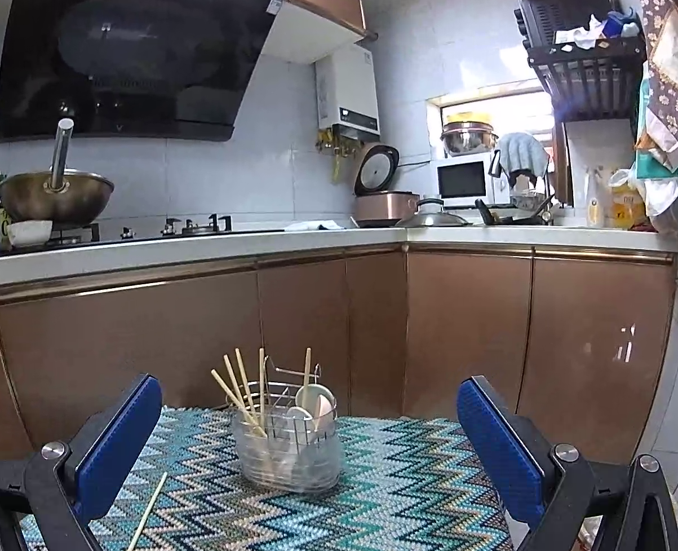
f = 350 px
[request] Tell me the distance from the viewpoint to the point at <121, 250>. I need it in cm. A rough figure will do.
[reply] 54 cm
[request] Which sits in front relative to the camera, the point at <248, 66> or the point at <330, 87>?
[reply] The point at <248, 66>
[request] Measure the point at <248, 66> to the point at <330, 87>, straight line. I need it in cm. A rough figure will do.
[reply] 57 cm
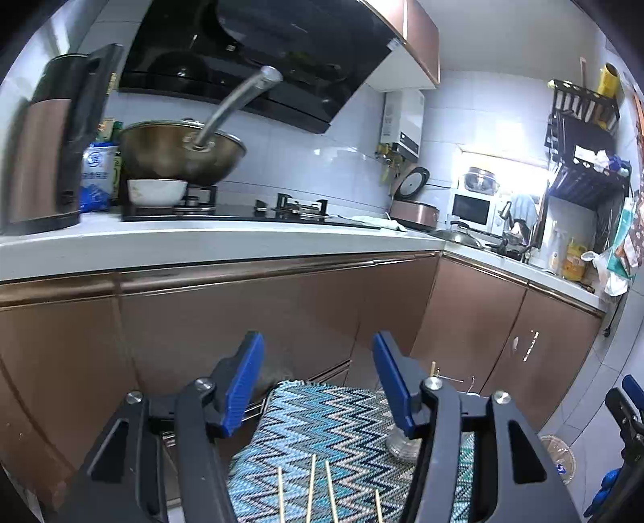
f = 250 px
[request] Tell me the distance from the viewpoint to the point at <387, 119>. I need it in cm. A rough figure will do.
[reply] 129 cm
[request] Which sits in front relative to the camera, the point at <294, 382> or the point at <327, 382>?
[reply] The point at <294, 382>
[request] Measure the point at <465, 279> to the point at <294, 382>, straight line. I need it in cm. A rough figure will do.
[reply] 88 cm
